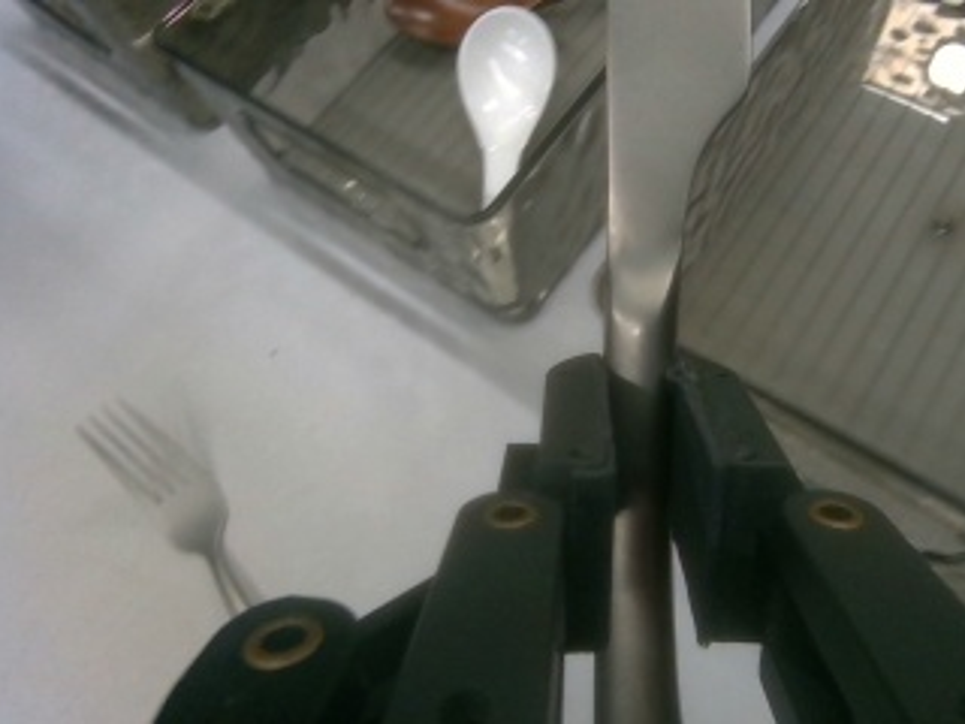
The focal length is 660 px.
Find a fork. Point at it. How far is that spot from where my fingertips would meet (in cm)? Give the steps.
Where the fingertips would meet: pixel (630, 401), depth: about 11.2 cm
Fork: pixel (164, 475), depth: about 25.1 cm
Ahead = object depth - fingertip depth = 25.1 - 11.2 = 13.9 cm
Right of the fingertips: about -16.9 cm
Down from the fingertips: about 3.7 cm
Straight-line distance = sqrt(ahead^2 + right^2 + down^2) = sqrt(13.9^2 + (-16.9)^2 + 3.7^2) = 22.2 cm
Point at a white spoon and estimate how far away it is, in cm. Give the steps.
Pixel: (505, 49)
Edges: (465, 107), (544, 107)
Apparent size = 544 - 465 = 79 px
Physical size: about 3.4 cm
Distance = focal length * physical size / apparent size = 660 * 3.4 / 79 = 28.4 cm
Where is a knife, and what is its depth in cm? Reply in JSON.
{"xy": [680, 58], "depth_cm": 7.9}
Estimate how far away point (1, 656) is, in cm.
23.2
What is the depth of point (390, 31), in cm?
31.7
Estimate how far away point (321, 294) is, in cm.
27.4
